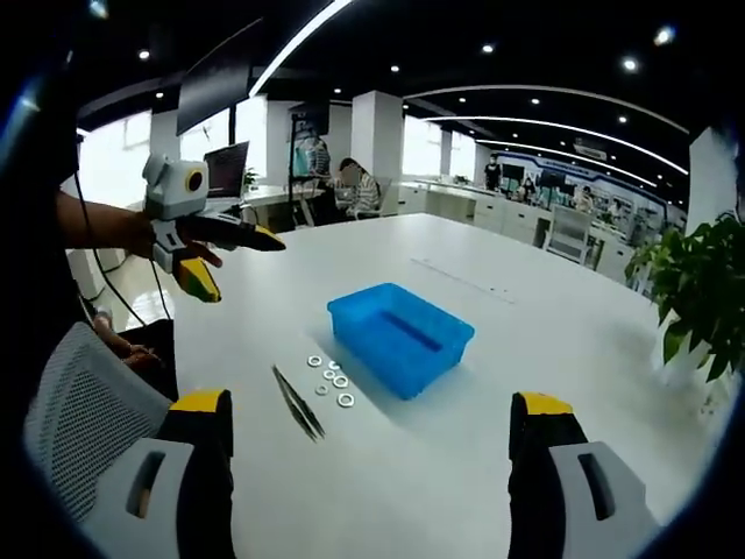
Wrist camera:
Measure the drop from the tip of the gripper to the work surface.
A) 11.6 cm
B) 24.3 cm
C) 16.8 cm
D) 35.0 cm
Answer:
A) 11.6 cm
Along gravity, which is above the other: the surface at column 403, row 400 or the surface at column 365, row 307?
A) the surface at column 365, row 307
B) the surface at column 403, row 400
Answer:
A) the surface at column 365, row 307
